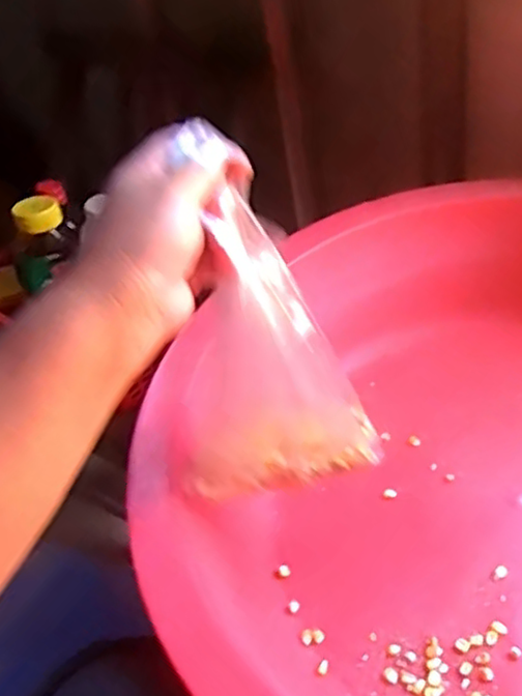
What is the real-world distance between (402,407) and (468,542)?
0.528 feet

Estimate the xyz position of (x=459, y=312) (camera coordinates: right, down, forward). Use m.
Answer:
(0.218, -0.039, 0.737)

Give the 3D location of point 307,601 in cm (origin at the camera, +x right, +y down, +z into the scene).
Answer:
(4.1, 21.2, 58.5)

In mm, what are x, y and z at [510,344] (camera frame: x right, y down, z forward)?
(272, -4, 728)

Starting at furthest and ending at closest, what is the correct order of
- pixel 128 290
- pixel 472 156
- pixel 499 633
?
pixel 472 156, pixel 499 633, pixel 128 290

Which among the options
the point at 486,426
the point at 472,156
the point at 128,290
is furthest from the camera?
the point at 472,156

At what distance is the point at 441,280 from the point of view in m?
0.731

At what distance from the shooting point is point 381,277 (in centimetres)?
73.0

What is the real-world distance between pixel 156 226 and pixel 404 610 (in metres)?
0.388

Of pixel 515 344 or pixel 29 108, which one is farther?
pixel 29 108

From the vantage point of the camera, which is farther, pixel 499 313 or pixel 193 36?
pixel 193 36

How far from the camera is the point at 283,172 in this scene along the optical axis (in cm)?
95.5

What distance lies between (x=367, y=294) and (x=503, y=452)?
0.713 feet

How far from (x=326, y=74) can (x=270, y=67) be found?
0.084 meters

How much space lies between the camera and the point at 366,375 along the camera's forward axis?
73.2 centimetres

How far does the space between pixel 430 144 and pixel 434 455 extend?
1.274ft

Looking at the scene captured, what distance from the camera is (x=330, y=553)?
0.612 metres

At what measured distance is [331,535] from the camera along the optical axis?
0.623 meters

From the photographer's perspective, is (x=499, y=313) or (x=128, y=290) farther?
(x=499, y=313)

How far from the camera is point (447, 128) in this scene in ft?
2.620

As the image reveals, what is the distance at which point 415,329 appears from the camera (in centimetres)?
75.0

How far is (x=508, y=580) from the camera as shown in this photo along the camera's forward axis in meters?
0.554

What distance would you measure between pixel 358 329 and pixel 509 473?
0.729ft
